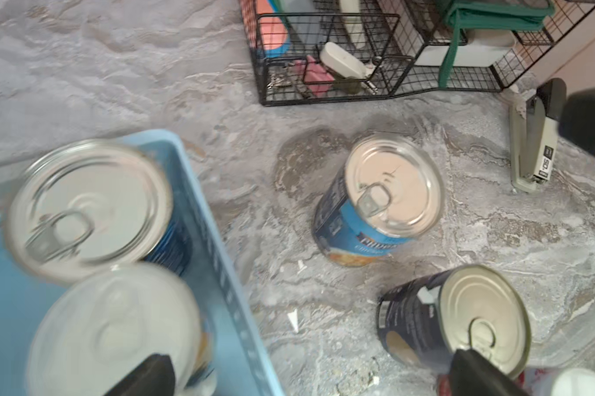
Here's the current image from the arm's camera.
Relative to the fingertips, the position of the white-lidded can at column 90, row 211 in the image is higher.
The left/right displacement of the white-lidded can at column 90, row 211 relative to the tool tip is 130 mm left.
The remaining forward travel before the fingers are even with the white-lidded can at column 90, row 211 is 86 mm.
